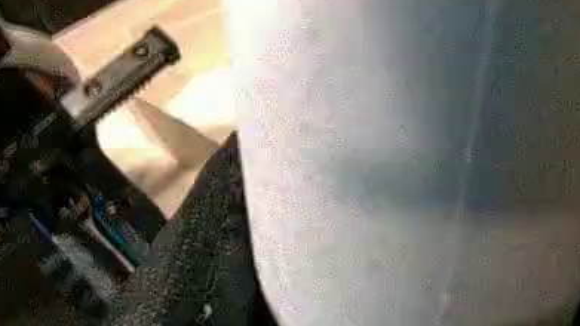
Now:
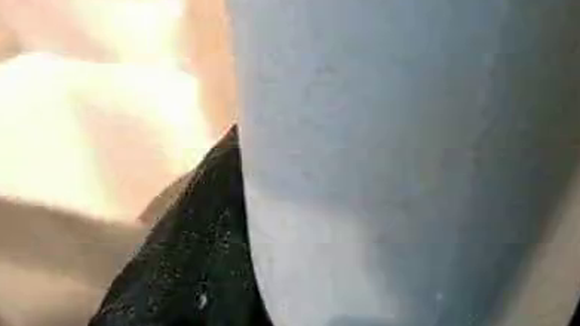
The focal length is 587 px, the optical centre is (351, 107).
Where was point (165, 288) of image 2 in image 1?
on the gripper
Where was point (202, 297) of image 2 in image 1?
on the gripper
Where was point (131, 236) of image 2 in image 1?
hidden
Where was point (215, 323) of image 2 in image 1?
on the gripper
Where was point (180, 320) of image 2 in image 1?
on the gripper
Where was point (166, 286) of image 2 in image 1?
on the gripper
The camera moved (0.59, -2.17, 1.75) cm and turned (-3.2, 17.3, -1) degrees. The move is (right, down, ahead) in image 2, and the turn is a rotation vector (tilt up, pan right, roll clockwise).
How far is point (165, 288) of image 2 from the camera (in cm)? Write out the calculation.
Same point in image 1: it moves with the camera, so can't triangulate
Depth by eye ≈ 6.4 cm
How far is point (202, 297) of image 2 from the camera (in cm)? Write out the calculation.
Same point in image 1: it moves with the camera, so can't triangulate
Depth by eye ≈ 6.5 cm
